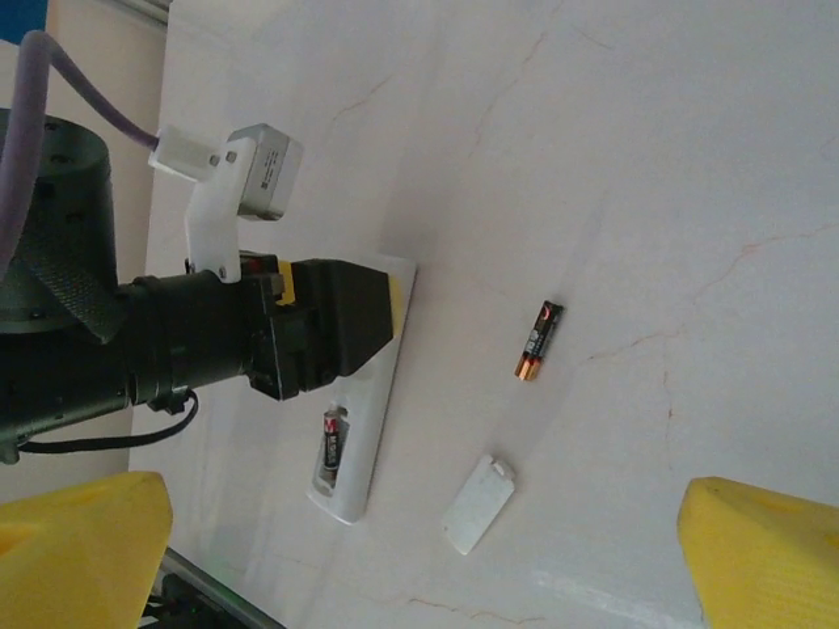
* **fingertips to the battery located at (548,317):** 18.0 cm
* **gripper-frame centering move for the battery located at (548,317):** right by 6.3 cm, then down by 4.6 cm
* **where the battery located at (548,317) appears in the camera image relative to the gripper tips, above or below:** above
